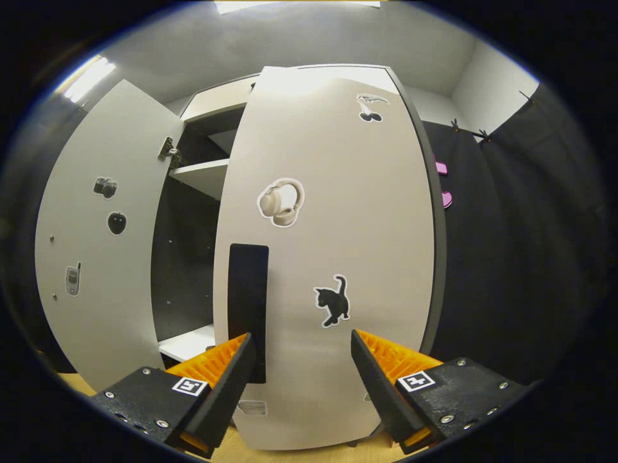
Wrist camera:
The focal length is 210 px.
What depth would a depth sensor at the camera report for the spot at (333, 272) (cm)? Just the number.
22.7
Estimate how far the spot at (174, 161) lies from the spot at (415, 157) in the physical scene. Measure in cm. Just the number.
47.6
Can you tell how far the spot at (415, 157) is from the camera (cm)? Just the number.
24.7
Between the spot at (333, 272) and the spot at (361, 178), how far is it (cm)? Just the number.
13.4
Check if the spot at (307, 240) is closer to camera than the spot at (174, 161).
yes
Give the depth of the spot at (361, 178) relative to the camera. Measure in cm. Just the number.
24.3
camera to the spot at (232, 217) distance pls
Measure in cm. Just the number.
23.8
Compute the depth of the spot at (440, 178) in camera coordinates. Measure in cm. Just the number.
68.9
